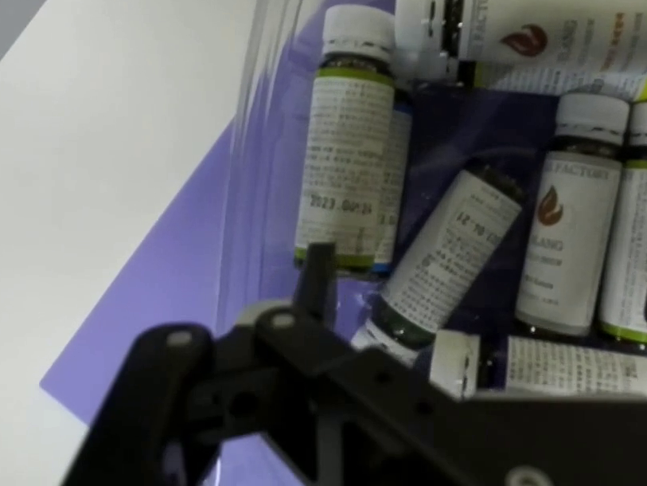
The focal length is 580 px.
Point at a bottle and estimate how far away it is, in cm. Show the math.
Pixel: (564, 256)
Opposite edges: (550, 332), (596, 95)
Size in the image = sqrt((596 - 550)^2 + (332 - 95)^2) = 241 px
Physical size ≈ 7.5 cm
Depth = focal length * physical size / size in the image = 580 * 7.5 / 241 = 18.0 cm
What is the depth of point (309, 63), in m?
0.215
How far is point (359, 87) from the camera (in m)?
0.172
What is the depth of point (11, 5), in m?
0.229
